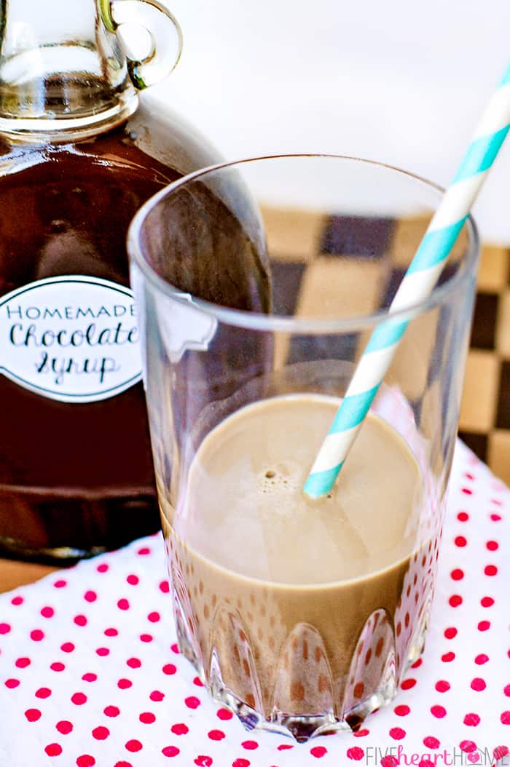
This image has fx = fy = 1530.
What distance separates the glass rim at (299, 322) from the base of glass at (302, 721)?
12.0 cm
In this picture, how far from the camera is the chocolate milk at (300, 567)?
36.8 cm
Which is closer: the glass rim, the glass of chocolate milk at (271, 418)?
The glass rim
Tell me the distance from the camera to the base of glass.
39.5 cm
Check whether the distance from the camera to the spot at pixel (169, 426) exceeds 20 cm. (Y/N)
Y
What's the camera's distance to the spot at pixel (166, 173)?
40.8 cm
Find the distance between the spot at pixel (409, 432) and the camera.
39.0 cm
